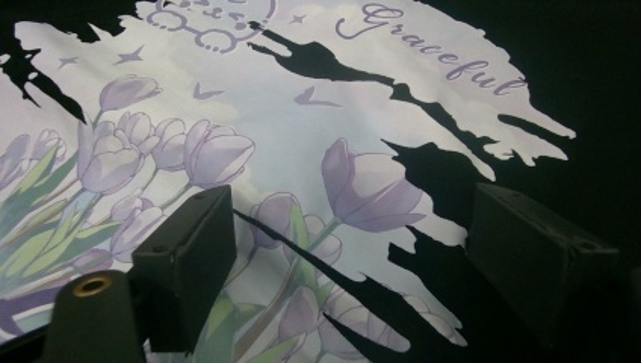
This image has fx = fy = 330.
> depth check: the printed tulips located at x=218, y=156 beyond pixel x=203, y=80? (yes/no)
No
> Compute the depth of pixel x=421, y=144 in camera coordinates.
12.1 centimeters
> If I drew a straight line from the printed tulips located at x=218, y=156 to pixel x=421, y=144, how long would it be?
7.4 centimeters
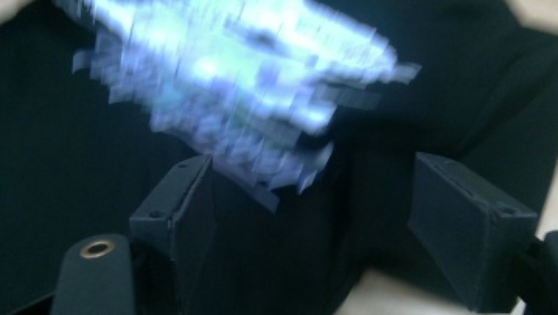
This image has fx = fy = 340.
> depth check: pixel x=501, y=295 beyond the T-shirt located at x=28, y=160? (yes/no)
No
> Compute the depth of pixel x=184, y=76 in camera coordinates.
21.3 centimeters
> If I drew a straight line from the T-shirt located at x=28, y=160 to pixel x=257, y=146, how long would it be?
14.1 centimeters
